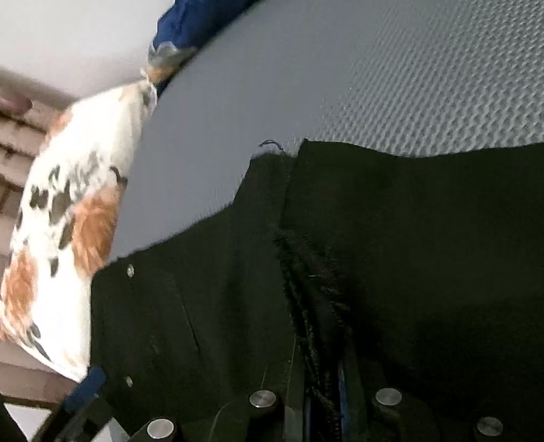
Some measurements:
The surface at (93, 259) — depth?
0.539 m
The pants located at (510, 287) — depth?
0.098 m
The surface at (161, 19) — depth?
0.498 m
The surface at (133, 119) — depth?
0.595 m
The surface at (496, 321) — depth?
0.098 m
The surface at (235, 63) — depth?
0.365 m
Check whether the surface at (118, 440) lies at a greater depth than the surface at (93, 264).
No
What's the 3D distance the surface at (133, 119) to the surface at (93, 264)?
0.280 m
